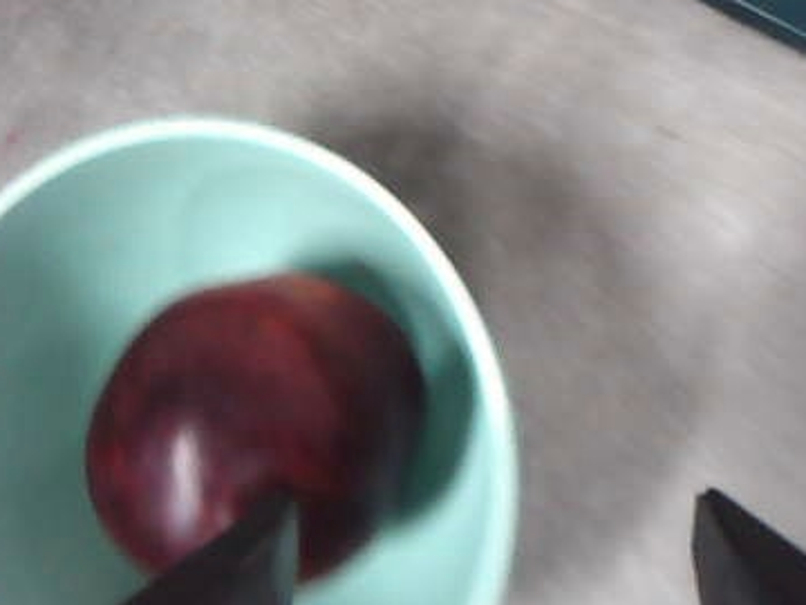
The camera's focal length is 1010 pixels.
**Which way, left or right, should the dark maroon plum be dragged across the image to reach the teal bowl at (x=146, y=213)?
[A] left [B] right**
[A]

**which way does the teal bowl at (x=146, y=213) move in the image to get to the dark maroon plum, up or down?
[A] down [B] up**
[A]

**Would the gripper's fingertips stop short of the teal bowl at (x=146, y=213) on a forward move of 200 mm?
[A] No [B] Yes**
[A]

